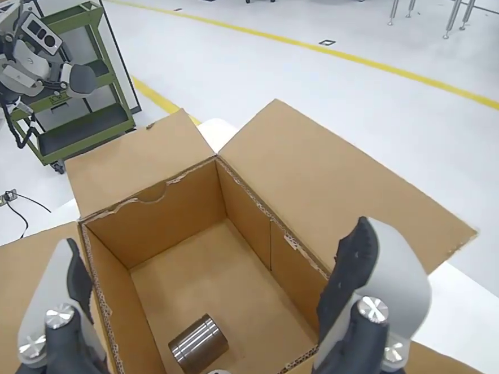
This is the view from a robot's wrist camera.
Question: Do you know how wide the cylinder is? Use a full sentence.
Answer: The width across the cylinder works out to 2.8 inches.

Question: Could you estimate how far the cylinder is from the camera? Use a full sentence.
Answer: The depth of the cylinder is 14.2 inches.

